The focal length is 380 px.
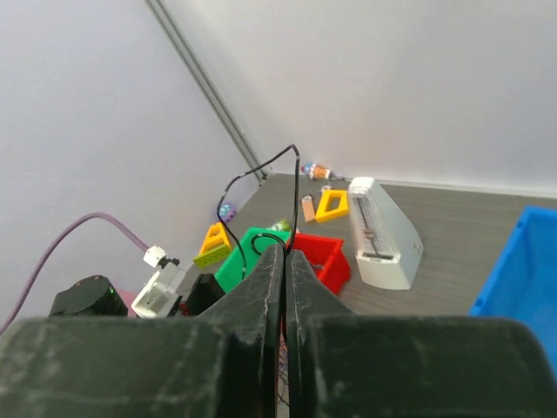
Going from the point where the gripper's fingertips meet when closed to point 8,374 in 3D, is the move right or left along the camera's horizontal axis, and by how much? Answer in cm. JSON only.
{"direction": "left", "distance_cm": 2.5}

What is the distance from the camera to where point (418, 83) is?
25.88 inches

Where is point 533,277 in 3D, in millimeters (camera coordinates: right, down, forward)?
(377, 101, 538)

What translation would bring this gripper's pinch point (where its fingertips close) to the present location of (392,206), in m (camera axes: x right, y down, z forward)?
(0.183, -0.021, 0.451)

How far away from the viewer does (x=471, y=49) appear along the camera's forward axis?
1.849ft

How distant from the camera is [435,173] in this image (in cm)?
77.8

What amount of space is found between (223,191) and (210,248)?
0.195 metres

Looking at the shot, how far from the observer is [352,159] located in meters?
0.903

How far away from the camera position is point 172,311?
0.431 m

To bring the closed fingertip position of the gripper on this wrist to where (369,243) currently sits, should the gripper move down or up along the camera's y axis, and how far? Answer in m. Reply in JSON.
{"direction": "down", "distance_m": 0.040}

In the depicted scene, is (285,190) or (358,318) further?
(285,190)

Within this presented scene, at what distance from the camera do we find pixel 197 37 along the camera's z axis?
91.9 cm

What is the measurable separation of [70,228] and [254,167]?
0.529m

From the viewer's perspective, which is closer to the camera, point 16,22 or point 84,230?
point 16,22

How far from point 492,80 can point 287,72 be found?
412 mm

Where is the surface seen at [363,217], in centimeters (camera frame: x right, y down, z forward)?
(13.4, 1.3, 58.8)

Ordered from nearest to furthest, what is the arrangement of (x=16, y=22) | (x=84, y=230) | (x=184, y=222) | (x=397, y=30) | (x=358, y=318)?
1. (x=358, y=318)
2. (x=397, y=30)
3. (x=16, y=22)
4. (x=84, y=230)
5. (x=184, y=222)

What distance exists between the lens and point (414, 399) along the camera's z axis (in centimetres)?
3.0

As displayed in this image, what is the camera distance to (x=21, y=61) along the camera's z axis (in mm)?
735

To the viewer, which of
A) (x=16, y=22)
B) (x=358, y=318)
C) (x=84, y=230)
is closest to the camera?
(x=358, y=318)

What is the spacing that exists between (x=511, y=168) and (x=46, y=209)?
91.7 cm

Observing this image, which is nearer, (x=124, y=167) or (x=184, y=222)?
(x=124, y=167)

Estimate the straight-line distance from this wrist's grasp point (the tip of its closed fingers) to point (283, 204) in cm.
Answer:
83.6

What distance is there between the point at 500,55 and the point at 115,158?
2.590 ft

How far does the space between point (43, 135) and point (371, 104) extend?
66.6 centimetres

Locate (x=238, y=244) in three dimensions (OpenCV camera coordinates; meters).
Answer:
(-0.082, 0.073, 0.789)

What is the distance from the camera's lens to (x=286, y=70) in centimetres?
82.1
